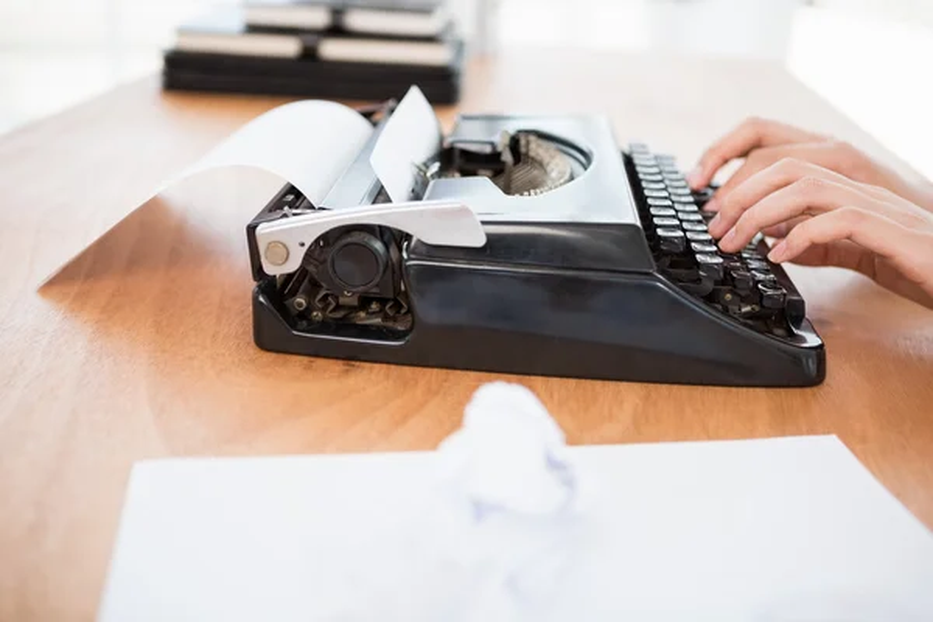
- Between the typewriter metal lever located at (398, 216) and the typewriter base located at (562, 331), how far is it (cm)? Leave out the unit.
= 10.7
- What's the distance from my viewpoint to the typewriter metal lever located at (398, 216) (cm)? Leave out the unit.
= 76.5
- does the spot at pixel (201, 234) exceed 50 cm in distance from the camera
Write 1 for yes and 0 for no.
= 1
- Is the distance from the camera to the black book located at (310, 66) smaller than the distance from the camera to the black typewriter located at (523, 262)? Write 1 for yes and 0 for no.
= 0
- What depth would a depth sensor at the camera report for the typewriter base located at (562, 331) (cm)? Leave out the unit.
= 78.3
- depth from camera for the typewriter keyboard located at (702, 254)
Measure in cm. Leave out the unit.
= 80.6
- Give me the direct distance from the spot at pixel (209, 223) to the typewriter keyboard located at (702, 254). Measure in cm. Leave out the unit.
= 36.0
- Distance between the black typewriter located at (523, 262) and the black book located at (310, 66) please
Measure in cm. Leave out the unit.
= 64.4
